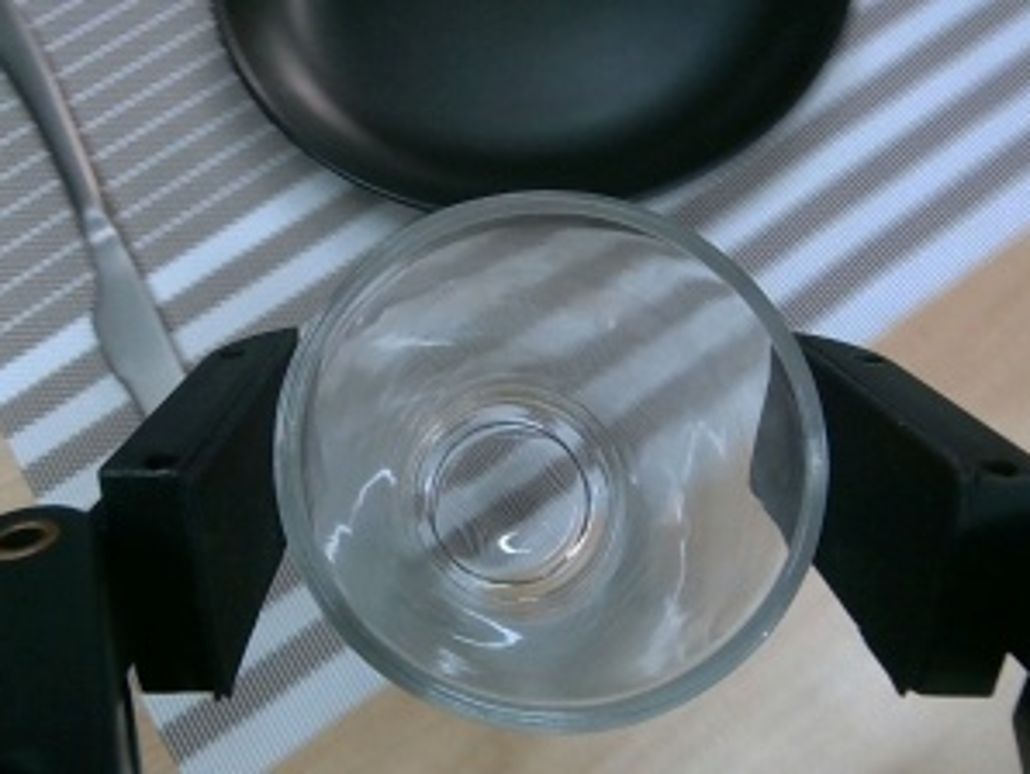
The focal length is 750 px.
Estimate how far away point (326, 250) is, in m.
0.24
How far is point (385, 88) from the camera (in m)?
0.25
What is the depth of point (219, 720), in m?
0.21
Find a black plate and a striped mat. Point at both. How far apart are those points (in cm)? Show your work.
Black plate: at (534, 50), depth ≈ 25.1 cm
Striped mat: at (948, 136), depth ≈ 24.4 cm
Gap in the image plane ≈ 13.9 cm
Depth gap = 25.1 − 24.4 = 0.7 cm
Straight-line distance = √(gap in the image plane² + depth gap²) = √(13.9² + 0.7²) = 13.9 cm
